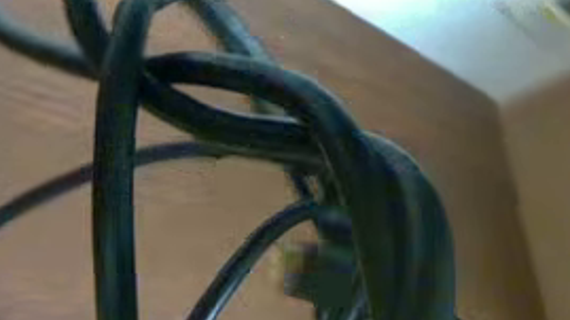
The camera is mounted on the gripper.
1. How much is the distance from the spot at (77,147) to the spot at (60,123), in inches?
approx. 0.7 in
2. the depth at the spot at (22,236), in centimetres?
approx. 44.6 cm
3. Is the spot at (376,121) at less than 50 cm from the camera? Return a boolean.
false
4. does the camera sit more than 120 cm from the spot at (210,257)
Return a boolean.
false
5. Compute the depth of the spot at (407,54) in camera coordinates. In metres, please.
approx. 0.884 m
